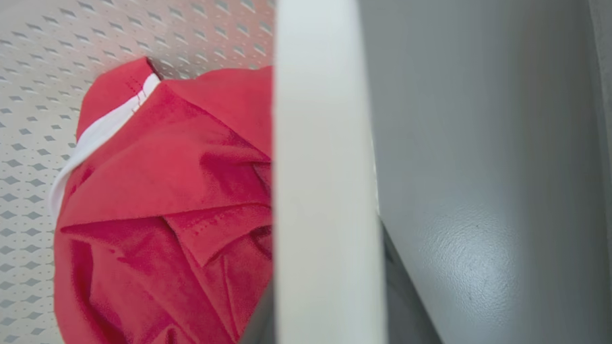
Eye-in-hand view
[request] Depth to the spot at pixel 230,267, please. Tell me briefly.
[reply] Roughly 14.4 cm.
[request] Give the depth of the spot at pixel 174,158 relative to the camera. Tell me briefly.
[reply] Roughly 14.3 cm.
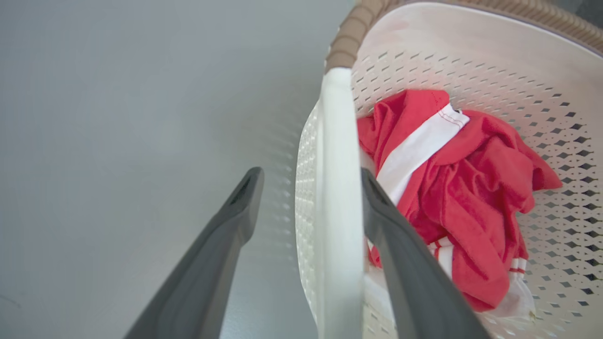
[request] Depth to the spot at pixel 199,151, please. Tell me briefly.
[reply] Roughly 22.1 cm.
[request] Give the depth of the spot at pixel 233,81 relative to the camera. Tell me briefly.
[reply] Roughly 23.1 cm.
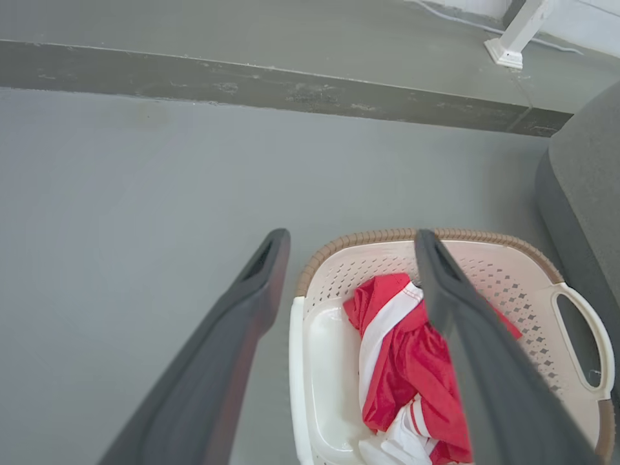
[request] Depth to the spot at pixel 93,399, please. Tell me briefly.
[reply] Roughly 31.7 cm.
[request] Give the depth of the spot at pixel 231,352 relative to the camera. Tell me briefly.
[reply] Roughly 7.3 cm.
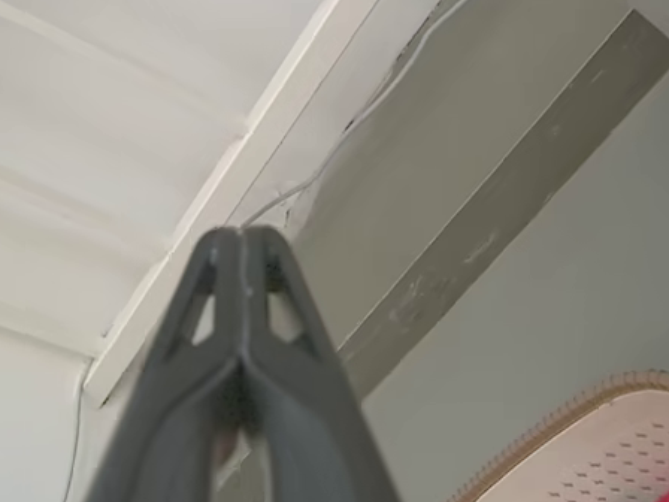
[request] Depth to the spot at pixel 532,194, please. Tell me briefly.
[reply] Roughly 74.8 cm.
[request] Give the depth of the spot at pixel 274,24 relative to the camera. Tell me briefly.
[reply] Roughly 100.0 cm.
